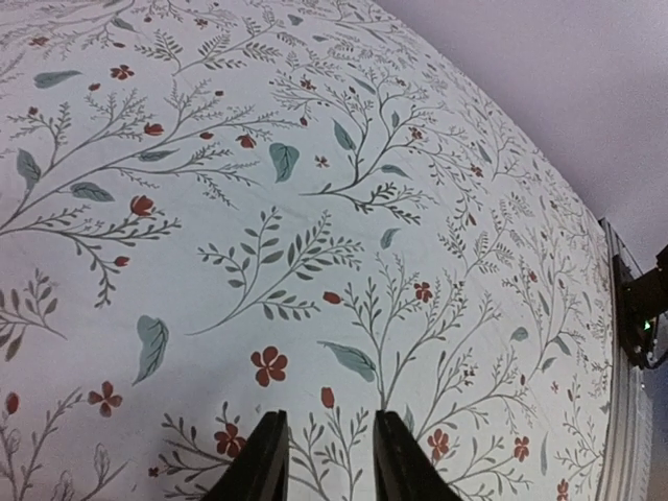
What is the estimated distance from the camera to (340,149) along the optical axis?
0.780 ft

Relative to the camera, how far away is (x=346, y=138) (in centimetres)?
24.9

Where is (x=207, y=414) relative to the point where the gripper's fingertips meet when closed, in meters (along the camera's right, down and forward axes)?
(-0.047, 0.013, 0.026)

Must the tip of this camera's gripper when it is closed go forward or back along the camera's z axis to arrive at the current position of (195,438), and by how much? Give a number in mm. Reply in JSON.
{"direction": "forward", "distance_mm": 19}

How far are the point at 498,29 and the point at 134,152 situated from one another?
1.932 feet

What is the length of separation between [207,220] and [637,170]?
674mm

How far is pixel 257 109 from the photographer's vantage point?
22.2cm

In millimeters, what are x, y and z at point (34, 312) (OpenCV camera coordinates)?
(-116, 26, 104)

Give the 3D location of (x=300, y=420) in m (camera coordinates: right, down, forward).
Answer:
(-0.013, 0.072, 0.135)

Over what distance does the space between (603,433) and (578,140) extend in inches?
18.97

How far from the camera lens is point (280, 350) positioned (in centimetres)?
14.8

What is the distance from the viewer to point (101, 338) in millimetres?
115

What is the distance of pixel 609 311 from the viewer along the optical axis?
341 millimetres

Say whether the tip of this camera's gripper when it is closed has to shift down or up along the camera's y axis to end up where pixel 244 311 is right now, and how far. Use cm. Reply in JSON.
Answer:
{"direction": "up", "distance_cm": 2.3}

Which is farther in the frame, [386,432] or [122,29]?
[122,29]

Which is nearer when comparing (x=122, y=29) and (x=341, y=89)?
(x=122, y=29)

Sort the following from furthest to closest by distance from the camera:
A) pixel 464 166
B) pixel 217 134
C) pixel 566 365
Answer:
pixel 464 166, pixel 566 365, pixel 217 134

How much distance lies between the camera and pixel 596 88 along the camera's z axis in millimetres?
433

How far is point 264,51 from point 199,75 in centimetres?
7.7

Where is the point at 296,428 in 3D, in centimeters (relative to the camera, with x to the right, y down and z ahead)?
(-1.4, 7.5, 13.3)

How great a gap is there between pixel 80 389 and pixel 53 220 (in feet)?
0.246

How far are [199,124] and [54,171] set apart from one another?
8.8 cm

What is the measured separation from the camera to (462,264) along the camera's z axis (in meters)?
0.236

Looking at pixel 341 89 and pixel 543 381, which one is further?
pixel 341 89

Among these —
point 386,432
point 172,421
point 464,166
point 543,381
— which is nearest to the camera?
point 386,432

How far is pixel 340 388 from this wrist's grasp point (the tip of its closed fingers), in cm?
5.8

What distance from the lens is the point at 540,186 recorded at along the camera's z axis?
40.3 cm
